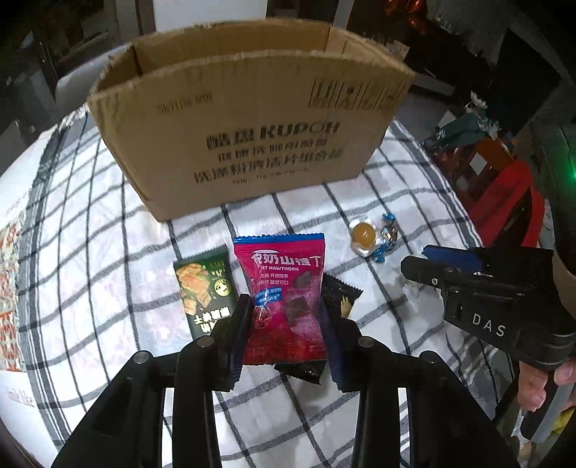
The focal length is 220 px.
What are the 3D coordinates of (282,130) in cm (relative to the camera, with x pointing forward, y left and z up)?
(14.6, 0.2, 8.3)

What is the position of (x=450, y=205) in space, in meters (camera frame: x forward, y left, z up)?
(0.264, -0.252, 0.061)

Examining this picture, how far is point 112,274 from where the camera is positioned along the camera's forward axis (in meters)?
0.174

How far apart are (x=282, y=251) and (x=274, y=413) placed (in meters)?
0.139

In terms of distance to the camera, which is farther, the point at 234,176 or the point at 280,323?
the point at 234,176

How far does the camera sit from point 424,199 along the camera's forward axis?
0.259 m

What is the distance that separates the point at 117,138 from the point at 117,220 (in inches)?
5.50

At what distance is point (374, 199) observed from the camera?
244mm

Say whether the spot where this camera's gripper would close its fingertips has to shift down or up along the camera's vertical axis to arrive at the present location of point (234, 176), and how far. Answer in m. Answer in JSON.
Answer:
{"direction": "up", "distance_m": 0.092}

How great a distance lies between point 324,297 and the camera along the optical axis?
0.375ft

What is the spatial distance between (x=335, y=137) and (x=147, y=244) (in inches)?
8.00

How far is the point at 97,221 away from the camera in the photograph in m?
0.192

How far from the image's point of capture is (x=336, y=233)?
0.724 feet

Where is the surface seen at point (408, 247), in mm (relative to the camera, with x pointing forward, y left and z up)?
(225, -140, -3)

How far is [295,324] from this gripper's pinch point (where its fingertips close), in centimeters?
2.1

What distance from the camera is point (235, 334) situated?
8.5 cm

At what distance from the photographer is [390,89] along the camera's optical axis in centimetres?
12.6

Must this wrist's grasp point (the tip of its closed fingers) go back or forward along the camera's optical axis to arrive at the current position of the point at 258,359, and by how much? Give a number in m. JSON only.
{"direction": "back", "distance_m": 0.025}

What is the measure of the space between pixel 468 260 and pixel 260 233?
0.608 feet

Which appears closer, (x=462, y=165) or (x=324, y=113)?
(x=324, y=113)

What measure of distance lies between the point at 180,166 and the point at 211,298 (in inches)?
4.20

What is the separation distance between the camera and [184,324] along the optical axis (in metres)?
0.169

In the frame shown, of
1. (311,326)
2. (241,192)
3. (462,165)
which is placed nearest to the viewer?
(311,326)

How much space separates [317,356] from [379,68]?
18.8cm

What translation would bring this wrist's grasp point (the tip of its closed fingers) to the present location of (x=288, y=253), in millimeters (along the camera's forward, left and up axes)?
(2, -2, 30)

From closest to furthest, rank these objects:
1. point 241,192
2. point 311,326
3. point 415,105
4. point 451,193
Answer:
point 311,326 < point 241,192 < point 451,193 < point 415,105
